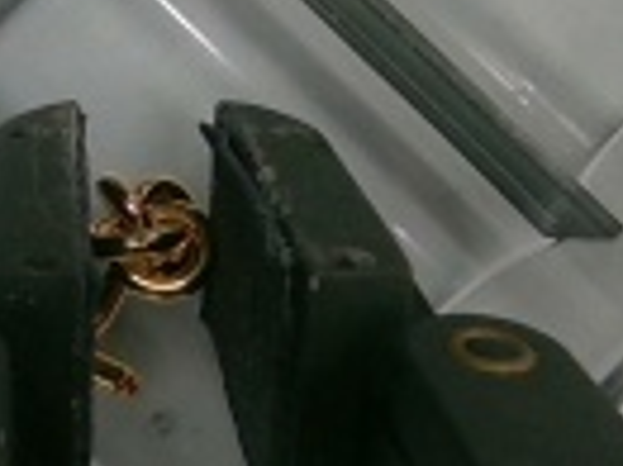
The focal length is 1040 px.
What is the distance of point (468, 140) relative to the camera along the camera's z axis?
114mm

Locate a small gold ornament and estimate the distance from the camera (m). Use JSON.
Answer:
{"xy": [154, 240], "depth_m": 0.090}

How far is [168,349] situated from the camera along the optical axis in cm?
11.3

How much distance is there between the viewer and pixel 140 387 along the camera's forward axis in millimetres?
113

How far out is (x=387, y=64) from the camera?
0.114 metres

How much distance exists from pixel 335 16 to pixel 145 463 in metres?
0.053

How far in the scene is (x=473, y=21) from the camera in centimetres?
11.7

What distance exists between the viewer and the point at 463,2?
0.382 feet

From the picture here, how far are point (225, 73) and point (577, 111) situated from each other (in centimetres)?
3.7

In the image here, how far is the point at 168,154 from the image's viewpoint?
0.113 meters

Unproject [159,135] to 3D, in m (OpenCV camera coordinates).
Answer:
(-0.017, -0.011, 0.113)

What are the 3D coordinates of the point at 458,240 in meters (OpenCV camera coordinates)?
(0.015, 0.001, 0.116)

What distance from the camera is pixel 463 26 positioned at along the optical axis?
11.7 cm

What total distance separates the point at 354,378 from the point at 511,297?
0.148ft

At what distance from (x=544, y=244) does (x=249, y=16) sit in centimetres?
3.9
